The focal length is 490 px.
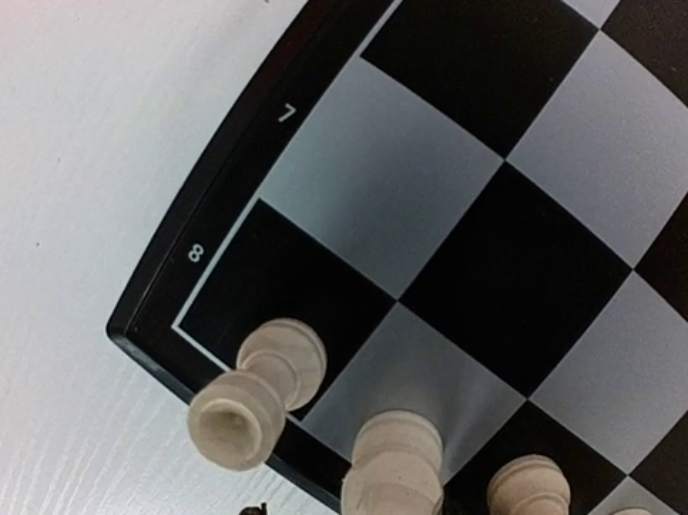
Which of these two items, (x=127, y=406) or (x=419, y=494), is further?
(x=127, y=406)

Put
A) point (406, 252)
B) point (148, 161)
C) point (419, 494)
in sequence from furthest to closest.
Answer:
point (148, 161)
point (406, 252)
point (419, 494)

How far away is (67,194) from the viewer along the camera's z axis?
0.112 metres

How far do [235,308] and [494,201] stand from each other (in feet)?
0.170

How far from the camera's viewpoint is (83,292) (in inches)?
4.53

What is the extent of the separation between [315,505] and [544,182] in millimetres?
93

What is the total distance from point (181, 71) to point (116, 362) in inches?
2.93

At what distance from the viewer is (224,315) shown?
0.305 feet

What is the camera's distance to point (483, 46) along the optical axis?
0.078 m

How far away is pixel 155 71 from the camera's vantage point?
104mm

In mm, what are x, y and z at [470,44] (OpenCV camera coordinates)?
(22, -38, 79)

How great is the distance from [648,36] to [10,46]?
0.158m

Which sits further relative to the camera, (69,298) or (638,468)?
(69,298)

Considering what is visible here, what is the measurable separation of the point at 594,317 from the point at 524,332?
1.4 cm

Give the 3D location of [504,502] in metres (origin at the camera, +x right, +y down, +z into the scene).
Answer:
(0.030, 0.046, 0.081)

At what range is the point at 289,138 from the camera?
0.086 metres

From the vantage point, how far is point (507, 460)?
0.288 feet

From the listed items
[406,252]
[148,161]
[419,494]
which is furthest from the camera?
[148,161]

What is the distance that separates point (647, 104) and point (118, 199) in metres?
0.116

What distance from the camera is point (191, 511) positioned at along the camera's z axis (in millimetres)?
120

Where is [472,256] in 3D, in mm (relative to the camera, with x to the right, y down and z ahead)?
(22, 0, 84)

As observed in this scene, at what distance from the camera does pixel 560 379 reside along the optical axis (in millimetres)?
84

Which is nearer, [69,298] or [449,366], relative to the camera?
[449,366]
